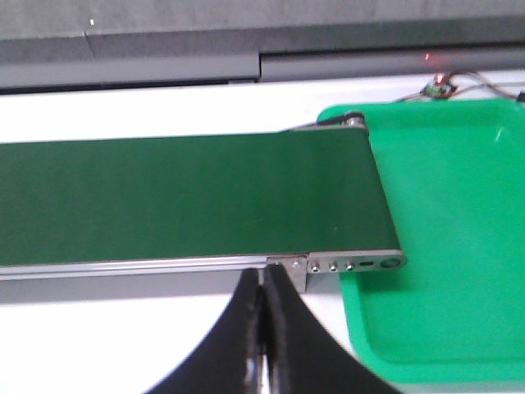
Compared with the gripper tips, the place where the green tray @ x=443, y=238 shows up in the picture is higher.
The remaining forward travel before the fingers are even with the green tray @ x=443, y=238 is 0.268 m.
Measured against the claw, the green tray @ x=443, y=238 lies right.
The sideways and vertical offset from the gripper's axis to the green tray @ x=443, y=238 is 0.179 m to the right and 0.120 m down.
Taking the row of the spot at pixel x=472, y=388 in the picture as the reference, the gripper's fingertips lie above it.
